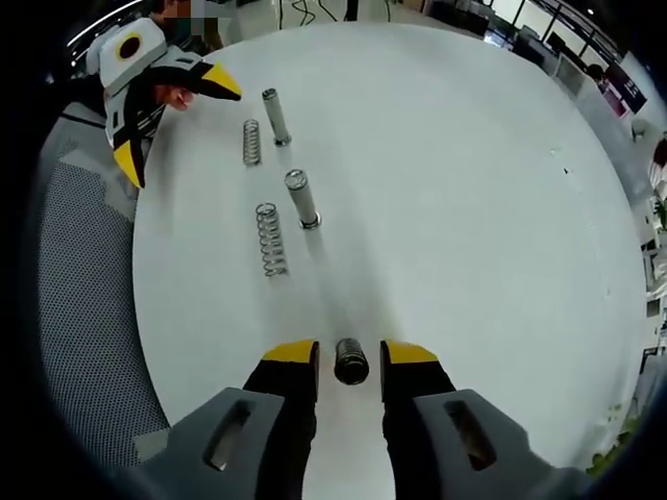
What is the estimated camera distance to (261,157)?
178 millimetres

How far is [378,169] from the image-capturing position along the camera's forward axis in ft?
0.573

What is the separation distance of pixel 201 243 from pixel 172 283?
4.6 centimetres

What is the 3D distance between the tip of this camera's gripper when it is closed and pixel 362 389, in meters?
0.036

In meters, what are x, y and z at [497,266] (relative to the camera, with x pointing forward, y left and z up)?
(0.151, -0.131, -0.017)

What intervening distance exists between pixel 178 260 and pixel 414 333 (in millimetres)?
195

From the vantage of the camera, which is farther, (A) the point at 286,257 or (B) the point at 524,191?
(B) the point at 524,191

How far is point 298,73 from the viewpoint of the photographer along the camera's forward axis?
0.731ft

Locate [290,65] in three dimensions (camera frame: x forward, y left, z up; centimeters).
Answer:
(23.2, 7.4, 26.1)

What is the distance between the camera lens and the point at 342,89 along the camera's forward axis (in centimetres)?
21.0

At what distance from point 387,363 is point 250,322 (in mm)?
101

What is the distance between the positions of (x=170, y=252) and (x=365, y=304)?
0.563ft

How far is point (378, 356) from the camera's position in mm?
133

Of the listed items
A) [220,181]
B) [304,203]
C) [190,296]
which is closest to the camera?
[304,203]

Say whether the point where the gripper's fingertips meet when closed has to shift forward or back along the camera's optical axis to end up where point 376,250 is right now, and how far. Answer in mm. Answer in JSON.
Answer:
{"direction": "forward", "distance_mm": 29}

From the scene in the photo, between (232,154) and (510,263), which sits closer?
(510,263)

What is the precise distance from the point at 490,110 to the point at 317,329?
0.343 meters

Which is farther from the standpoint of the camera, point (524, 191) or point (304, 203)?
point (524, 191)

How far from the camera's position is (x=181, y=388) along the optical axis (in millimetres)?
119

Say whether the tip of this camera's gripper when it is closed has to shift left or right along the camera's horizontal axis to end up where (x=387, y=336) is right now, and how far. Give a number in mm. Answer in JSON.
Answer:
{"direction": "right", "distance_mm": 27}

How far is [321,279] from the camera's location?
0.487ft

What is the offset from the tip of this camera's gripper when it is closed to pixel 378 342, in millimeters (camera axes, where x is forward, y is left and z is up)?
(11, -21, -2)

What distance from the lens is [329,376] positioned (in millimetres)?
129

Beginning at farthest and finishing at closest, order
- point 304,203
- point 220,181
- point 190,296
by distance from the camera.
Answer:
point 220,181 → point 190,296 → point 304,203

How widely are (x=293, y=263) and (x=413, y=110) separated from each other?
20.1cm

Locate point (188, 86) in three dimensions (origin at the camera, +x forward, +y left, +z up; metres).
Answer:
(0.127, 0.144, 0.149)

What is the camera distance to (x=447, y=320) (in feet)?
0.459
